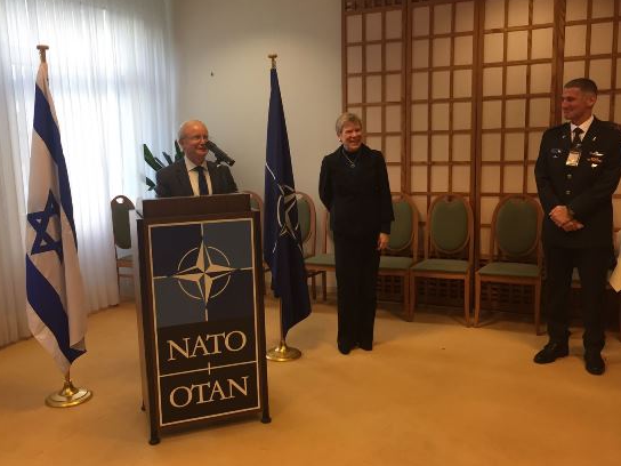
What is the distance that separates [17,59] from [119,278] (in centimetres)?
209

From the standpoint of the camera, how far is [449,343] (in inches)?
180

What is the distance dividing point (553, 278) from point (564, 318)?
0.93 feet

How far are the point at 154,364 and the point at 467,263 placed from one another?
282 cm

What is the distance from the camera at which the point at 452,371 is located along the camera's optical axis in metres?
4.02

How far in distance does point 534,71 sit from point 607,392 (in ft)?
8.33

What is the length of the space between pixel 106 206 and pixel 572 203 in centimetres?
377

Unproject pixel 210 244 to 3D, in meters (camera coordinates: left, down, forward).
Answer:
(0.48, 0.06, 3.06)

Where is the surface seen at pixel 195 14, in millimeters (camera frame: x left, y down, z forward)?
(1129, -2150, 6270)

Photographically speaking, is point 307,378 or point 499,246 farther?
point 499,246

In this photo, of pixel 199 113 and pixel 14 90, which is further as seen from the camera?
pixel 199 113

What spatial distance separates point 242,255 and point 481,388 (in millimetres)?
1658

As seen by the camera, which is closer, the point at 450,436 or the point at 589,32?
the point at 450,436

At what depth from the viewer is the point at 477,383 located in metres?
3.82

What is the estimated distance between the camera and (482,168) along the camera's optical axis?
5251 millimetres

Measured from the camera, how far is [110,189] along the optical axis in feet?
18.4

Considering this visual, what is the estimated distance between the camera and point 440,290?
5487 millimetres

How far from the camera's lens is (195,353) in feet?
10.2

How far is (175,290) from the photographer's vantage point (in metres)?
3.03

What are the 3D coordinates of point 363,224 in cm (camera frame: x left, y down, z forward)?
(-34, -6, 415)

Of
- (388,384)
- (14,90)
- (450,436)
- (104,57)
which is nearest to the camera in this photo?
(450,436)

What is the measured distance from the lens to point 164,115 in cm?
630

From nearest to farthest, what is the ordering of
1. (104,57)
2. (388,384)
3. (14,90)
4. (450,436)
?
(450,436) → (388,384) → (14,90) → (104,57)
